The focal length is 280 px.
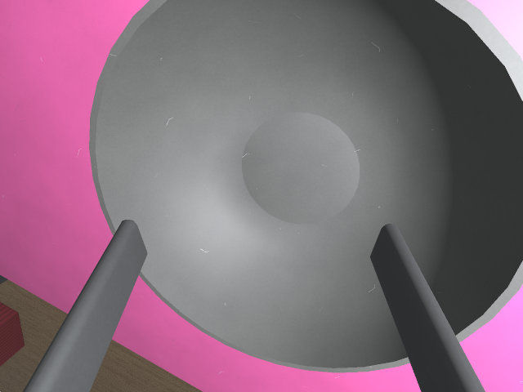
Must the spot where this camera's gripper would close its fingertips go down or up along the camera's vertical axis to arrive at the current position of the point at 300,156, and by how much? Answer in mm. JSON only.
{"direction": "up", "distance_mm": 34}

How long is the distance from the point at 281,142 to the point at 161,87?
0.061 meters

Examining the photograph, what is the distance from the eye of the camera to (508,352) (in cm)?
15.7

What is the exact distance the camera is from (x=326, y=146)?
0.134 m

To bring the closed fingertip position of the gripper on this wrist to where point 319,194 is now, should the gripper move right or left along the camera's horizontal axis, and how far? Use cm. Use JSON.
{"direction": "right", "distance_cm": 3.1}

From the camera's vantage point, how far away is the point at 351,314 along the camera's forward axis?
13.4 centimetres

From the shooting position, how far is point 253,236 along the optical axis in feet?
0.538

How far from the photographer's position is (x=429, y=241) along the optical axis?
11.6cm

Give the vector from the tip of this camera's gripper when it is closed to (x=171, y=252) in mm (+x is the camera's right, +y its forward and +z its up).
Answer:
(-47, 55, -16)

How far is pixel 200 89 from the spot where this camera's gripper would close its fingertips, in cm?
7.4

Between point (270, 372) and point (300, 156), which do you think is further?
point (270, 372)

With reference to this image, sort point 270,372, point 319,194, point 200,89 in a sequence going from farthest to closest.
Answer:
point 270,372, point 319,194, point 200,89

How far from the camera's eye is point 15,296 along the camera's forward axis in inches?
83.04

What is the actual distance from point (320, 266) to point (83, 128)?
0.173m

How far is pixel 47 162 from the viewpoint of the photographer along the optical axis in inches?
8.05

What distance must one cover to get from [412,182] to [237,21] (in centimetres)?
9.5

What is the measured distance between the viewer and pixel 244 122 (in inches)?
5.52

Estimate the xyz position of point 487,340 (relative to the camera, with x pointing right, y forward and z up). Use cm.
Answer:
(12.9, 15.8, -8.2)

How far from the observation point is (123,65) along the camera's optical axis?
9.3 centimetres

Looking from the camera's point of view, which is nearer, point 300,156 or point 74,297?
point 300,156

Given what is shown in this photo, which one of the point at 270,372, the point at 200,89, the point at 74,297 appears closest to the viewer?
the point at 200,89

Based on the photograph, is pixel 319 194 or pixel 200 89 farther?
pixel 319 194

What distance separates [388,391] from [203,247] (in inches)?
6.82

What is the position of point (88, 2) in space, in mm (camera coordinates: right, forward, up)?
(-90, 144, 101)

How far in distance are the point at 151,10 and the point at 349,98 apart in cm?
8.1

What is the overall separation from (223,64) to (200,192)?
0.226 ft

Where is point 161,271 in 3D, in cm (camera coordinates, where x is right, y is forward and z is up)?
(-5.1, 14.0, -3.9)
